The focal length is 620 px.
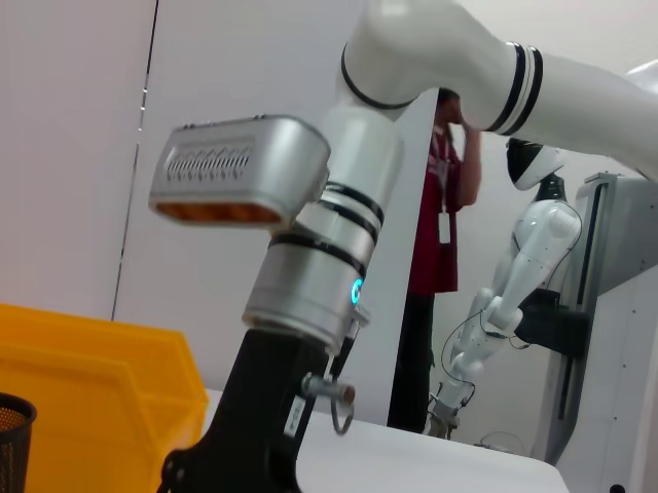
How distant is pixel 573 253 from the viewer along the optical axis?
2037mm

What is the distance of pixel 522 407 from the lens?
2439 mm

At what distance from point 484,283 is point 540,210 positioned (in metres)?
0.660

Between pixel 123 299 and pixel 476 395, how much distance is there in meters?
1.887

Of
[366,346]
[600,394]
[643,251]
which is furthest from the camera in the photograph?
[600,394]

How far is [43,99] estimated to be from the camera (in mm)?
658

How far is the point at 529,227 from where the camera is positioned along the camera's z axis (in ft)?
6.319

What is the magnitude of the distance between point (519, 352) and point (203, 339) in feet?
6.103

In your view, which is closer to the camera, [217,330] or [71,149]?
[71,149]

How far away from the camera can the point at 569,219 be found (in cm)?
181.1

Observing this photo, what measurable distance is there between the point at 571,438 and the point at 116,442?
1.898m

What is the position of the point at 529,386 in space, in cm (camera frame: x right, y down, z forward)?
(80.1, 53.4, 243.7)

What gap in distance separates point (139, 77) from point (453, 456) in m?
0.626

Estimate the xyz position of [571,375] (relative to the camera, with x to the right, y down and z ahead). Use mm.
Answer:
(787, 401, 2000)

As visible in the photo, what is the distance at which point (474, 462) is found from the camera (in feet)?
2.294

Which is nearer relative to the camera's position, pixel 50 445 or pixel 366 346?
pixel 50 445

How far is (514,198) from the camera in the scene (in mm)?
2500

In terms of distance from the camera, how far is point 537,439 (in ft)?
6.752

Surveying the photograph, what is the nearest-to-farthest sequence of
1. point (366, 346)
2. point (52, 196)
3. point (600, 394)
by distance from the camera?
point (52, 196), point (366, 346), point (600, 394)

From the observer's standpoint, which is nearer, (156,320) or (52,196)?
(52,196)

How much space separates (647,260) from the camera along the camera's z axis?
1886mm

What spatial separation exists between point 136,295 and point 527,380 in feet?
6.368

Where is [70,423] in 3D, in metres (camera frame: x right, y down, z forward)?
(-0.178, 0.124, 0.447)
